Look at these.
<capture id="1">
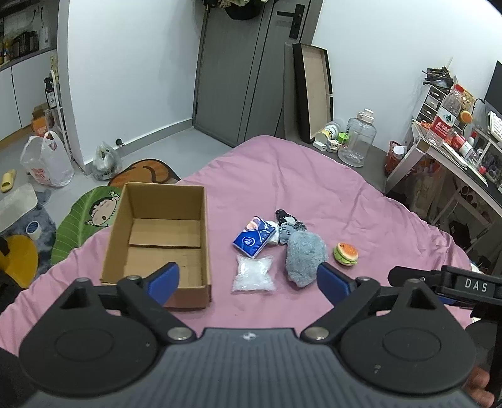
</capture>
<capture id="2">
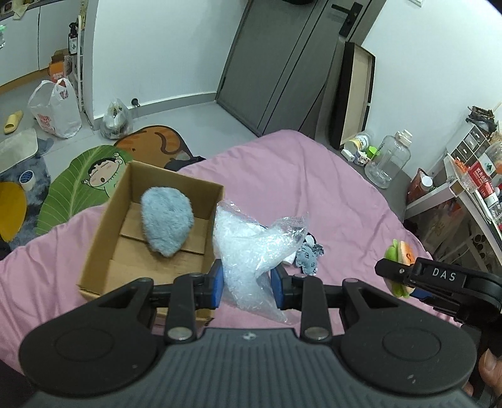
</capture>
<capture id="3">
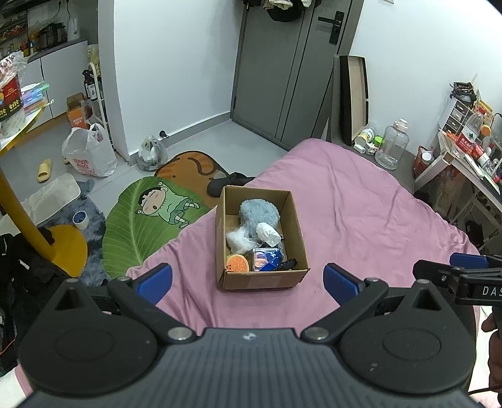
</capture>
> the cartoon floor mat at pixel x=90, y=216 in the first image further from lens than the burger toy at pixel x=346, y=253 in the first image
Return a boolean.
true
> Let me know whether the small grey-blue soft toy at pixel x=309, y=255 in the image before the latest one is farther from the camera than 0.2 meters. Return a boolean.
true
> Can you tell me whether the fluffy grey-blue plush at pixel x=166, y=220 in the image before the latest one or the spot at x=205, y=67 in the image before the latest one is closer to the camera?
the fluffy grey-blue plush at pixel x=166, y=220 in the image before the latest one
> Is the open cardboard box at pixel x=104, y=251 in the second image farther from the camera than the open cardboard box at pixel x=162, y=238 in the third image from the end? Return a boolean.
false
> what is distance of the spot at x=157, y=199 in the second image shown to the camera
0.309 meters
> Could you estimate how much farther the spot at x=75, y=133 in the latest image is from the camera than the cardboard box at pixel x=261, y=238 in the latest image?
0.533 meters
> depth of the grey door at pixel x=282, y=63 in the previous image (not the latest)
1.154 meters
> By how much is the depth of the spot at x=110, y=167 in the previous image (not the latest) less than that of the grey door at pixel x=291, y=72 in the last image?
0.342 meters
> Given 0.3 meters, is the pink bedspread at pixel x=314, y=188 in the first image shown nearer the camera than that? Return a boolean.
false
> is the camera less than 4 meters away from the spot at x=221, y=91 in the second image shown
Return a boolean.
true
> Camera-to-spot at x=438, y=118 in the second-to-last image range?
0.725 meters
